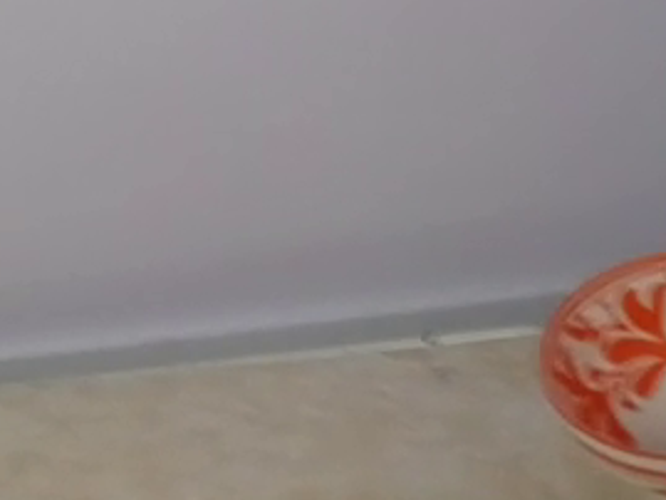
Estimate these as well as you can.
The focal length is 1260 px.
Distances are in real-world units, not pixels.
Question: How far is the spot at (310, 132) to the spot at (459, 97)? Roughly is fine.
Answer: 68 mm

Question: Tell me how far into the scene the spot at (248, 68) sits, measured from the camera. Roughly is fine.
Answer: 546 mm

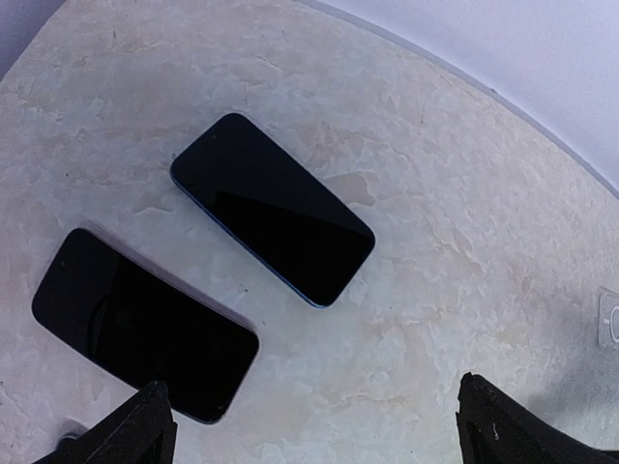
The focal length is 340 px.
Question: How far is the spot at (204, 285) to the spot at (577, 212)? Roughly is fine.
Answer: 461 mm

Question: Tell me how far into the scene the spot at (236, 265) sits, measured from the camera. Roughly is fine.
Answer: 224 mm

